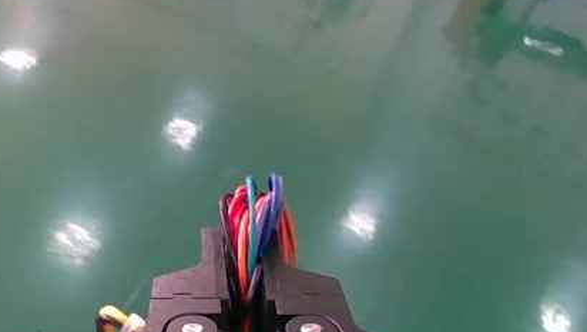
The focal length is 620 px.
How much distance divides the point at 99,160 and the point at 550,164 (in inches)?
81.05

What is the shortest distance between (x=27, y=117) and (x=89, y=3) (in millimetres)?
936

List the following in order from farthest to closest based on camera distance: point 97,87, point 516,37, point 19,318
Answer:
1. point 516,37
2. point 97,87
3. point 19,318

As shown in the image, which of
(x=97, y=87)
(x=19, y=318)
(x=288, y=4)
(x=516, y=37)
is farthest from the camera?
(x=516, y=37)

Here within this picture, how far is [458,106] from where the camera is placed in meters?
3.179

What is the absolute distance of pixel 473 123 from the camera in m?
3.086

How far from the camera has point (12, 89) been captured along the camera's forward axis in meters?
2.106

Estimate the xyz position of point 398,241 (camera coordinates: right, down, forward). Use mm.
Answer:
(347, 262, 2178)

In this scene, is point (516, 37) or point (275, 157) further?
point (516, 37)

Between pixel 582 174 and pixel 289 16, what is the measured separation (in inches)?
62.29

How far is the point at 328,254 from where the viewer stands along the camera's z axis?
78.86 inches

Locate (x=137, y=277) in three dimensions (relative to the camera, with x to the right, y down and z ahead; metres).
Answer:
(-0.428, 0.303, 1.644)

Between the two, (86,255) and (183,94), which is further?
(183,94)

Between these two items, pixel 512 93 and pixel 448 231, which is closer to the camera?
pixel 448 231

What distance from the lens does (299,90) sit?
9.084 ft

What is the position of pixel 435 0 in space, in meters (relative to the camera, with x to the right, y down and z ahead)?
(0.874, -1.037, 4.290)

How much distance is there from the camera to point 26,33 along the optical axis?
2.408m

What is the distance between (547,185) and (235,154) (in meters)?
1.432

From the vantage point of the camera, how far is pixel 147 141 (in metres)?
2.124

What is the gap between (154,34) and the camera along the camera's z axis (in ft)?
8.971

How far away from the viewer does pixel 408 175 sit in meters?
2.530

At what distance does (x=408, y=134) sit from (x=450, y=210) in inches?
18.67

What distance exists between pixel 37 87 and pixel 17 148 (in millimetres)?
372
